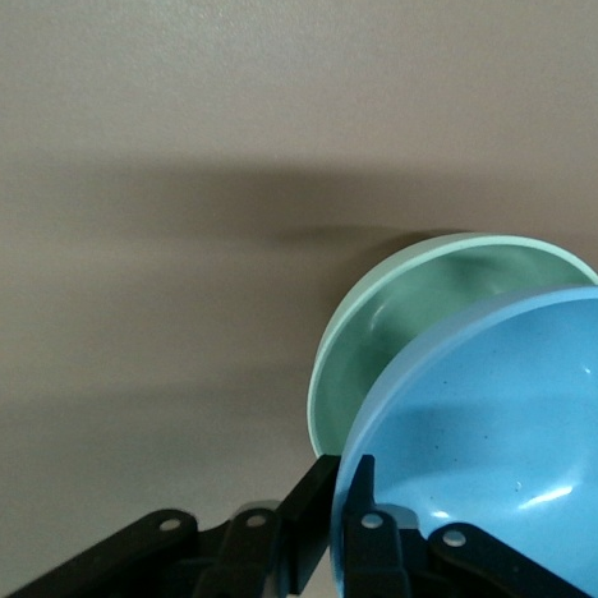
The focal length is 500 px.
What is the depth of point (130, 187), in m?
0.19
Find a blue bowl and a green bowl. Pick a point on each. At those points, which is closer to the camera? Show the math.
Blue bowl: at (571, 446), depth ~ 16.0 cm
Green bowl: at (399, 317), depth ~ 22.3 cm
Depths: 16.0 < 22.3
Answer: blue bowl
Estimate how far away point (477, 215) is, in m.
0.23
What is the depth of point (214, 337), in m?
0.23
